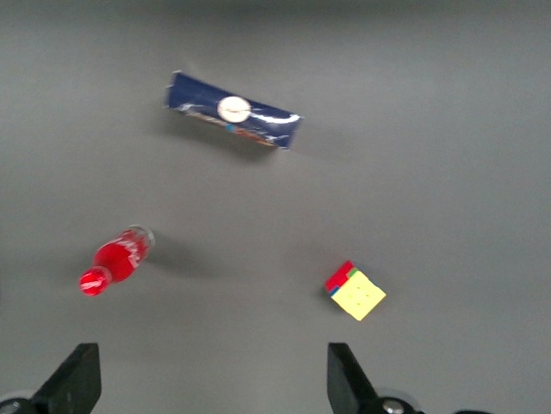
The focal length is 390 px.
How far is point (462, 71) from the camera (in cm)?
56.0
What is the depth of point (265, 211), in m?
0.599
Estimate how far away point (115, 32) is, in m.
0.551
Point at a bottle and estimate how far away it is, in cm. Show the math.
Location: (119, 257)
Edges: (104, 244), (127, 276)
Size in pixels = √((127 - 104)² + (276 - 244)²) = 39 px
Real size ≈ 5.1 cm
Distance = focal length · real size / size in pixels = 390 · 5.1 / 39 = 51.0 cm
